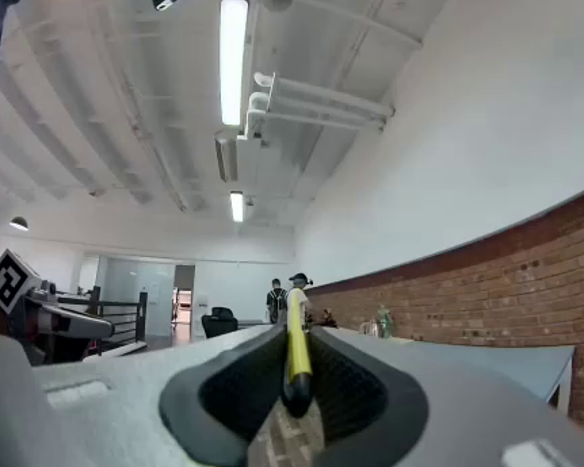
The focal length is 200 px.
**Question:** What is the distance between the camera and the spot at pixel (361, 272), in metres? A rough figure will do.
**Answer:** About 2.1 m

**Question:** Camera-to-spot at pixel (401, 286) range, in metres? A rough figure will do.
**Answer:** About 1.7 m

**Question:** The spot at pixel (157, 236) closer than 2 m to the lens? Answer yes or no.
**Answer:** No

**Question:** Give me the depth of the spot at pixel (435, 111). Measure in metres. A rough figure will do.
**Answer:** About 1.1 m

